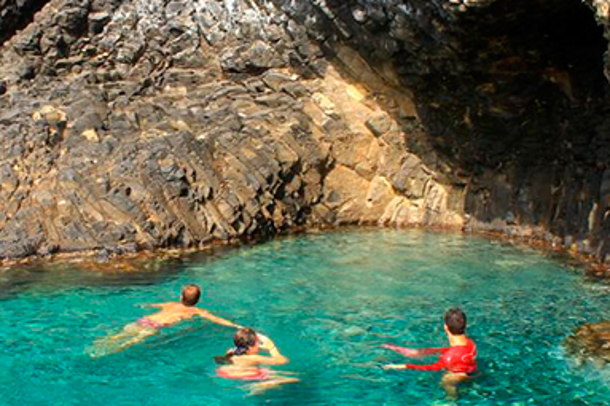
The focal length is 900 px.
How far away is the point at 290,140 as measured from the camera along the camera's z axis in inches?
1068

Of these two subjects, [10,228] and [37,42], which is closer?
[10,228]

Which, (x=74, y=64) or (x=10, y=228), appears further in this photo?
(x=74, y=64)

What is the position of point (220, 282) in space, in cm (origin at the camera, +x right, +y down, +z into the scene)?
(-191, 180, 2039)

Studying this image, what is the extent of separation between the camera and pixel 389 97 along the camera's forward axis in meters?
27.2

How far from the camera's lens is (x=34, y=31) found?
29588 mm

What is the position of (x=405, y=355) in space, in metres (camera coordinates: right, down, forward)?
(1.65, 2.56, 15.58)

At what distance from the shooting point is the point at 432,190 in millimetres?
27722

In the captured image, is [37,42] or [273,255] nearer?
[273,255]

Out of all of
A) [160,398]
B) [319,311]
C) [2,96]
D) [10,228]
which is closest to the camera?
[160,398]

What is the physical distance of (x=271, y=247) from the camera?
24205 millimetres

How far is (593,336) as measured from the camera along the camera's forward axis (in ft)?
54.2

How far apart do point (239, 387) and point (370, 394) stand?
6.47 feet

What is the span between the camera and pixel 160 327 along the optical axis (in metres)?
16.4

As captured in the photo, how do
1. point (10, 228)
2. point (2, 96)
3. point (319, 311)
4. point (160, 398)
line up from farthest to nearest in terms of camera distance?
point (2, 96), point (10, 228), point (319, 311), point (160, 398)

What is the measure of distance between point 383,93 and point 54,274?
1156 cm

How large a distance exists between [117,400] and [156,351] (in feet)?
7.17

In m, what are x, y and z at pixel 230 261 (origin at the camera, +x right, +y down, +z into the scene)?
(-1.87, 1.46, 22.45)

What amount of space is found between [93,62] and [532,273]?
52.7 ft

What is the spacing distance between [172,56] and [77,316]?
14.0 metres

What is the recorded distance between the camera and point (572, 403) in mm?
13549

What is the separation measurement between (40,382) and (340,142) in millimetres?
15482

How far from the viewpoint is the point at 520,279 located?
20995mm
